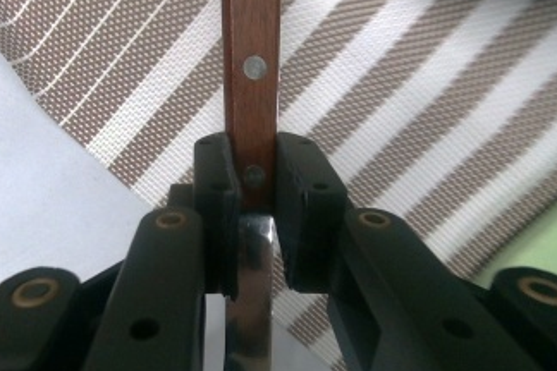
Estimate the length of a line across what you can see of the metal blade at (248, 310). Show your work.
Physical span ≈ 1.3 cm
Opposite edges: (226, 310), (270, 311)
Apparent span = √((270 - 226)² + (311 - 310)²) = 44 px
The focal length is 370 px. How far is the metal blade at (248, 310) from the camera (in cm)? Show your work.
Depth = focal length · physical span / apparent span = 370 · 1.3 / 44 = 10.9 cm
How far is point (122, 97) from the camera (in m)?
0.135
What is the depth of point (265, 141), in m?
0.101
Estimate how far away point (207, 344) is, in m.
0.144
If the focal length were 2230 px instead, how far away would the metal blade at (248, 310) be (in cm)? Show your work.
Depth = focal length · physical span / apparent span = 2230 · 1.3 / 44 = 65.9 cm
